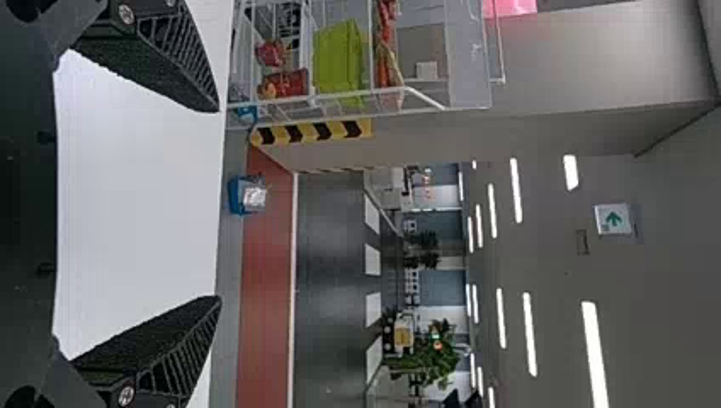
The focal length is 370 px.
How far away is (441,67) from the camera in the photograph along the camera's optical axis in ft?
7.549

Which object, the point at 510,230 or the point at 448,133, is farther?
the point at 510,230

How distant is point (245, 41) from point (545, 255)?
4625 mm

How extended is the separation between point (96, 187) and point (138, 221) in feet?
0.209

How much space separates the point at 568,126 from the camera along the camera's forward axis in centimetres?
227.6

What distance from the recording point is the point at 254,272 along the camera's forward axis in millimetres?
2544

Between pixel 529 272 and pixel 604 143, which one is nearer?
pixel 604 143

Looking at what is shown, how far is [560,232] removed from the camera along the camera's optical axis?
4423 millimetres

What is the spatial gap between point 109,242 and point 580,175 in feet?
13.724

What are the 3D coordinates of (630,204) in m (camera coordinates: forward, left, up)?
(2.881, -2.077, -0.019)

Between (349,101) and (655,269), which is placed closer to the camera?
(349,101)

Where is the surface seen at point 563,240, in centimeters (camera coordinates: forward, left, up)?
(431.2, -231.9, -44.8)

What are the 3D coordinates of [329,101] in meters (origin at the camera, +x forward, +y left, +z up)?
(1.685, 0.169, 0.463)

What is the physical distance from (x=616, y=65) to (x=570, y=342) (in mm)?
3345

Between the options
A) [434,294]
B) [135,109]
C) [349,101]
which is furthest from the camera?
[434,294]

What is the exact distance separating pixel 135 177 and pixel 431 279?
39.051 ft

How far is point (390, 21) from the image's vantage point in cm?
174.5

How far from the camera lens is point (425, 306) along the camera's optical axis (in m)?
11.721

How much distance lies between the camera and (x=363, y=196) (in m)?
6.819

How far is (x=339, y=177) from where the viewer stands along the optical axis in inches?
200.99

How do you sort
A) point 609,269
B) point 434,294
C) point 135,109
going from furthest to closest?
1. point 434,294
2. point 609,269
3. point 135,109

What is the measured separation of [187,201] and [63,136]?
0.589 feet

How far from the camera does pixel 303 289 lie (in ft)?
11.347
